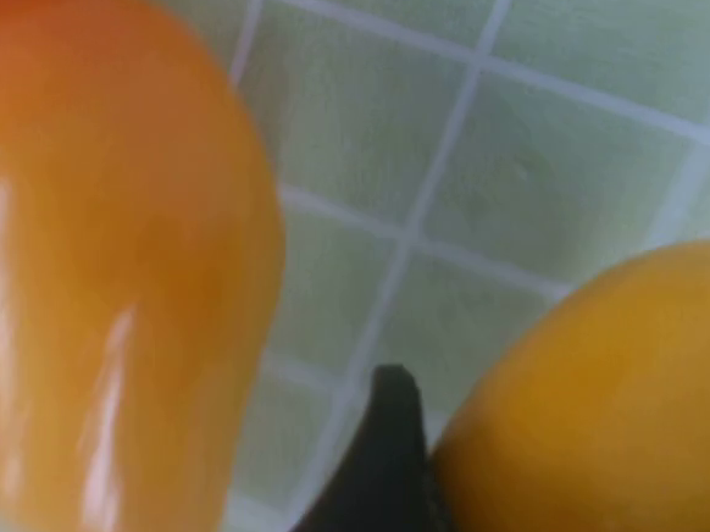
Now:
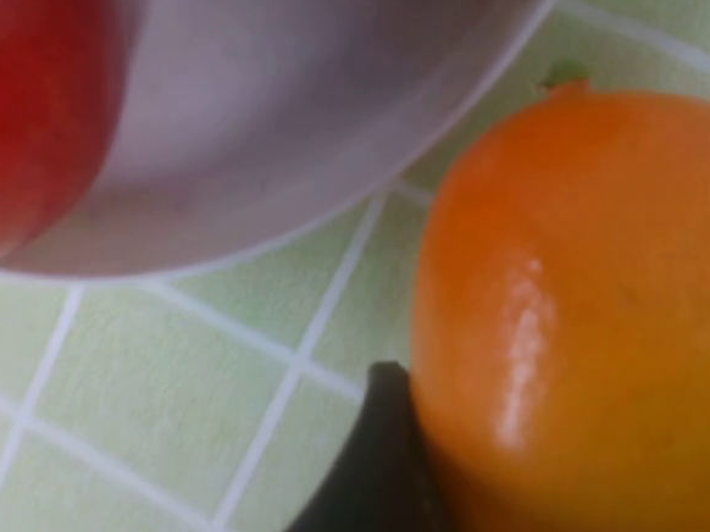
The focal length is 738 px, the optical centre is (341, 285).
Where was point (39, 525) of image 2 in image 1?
out of view
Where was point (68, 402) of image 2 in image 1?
out of view
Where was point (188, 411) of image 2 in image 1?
out of view
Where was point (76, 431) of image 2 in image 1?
out of view
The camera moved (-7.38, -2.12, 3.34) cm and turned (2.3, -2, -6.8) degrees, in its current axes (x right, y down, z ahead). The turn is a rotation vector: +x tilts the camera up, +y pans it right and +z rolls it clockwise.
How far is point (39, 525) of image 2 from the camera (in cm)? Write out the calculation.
In image 1: out of view, so can't triangulate
Estimated depth ~ 19.0 cm
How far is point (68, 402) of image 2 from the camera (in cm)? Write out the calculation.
In image 1: out of view, so can't triangulate
Estimated depth ~ 18.5 cm
